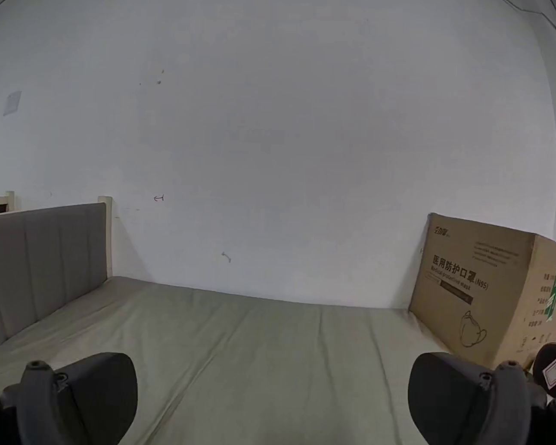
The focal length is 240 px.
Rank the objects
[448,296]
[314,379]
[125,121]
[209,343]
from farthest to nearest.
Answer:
[125,121], [448,296], [209,343], [314,379]

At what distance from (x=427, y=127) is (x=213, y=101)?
997 mm

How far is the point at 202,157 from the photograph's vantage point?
995 millimetres

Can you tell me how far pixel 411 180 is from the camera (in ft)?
3.355

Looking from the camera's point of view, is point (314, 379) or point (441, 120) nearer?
point (314, 379)

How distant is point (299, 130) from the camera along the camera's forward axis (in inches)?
39.04

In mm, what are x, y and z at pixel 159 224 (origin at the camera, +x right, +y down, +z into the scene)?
(-530, 1, 1022)

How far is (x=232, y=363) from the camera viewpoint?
1.870 feet

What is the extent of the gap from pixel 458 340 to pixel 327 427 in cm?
65.6

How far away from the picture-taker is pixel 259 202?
3.349ft

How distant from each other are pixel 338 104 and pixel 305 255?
681 mm

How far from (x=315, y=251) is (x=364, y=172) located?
1.339 ft

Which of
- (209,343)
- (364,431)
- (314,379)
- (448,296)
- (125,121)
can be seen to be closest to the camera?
(364,431)

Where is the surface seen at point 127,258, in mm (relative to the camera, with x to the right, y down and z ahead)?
(-728, 163, 1034)

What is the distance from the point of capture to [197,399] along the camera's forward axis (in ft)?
1.373

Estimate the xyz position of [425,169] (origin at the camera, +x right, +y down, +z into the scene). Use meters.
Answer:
(0.698, -0.262, 1.017)

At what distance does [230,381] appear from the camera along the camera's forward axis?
0.499 m

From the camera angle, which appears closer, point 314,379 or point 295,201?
point 314,379

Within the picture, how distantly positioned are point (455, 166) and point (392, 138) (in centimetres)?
38.8

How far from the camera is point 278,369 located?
1.877 ft

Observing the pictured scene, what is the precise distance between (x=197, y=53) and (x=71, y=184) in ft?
3.013

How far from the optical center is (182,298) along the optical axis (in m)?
0.911
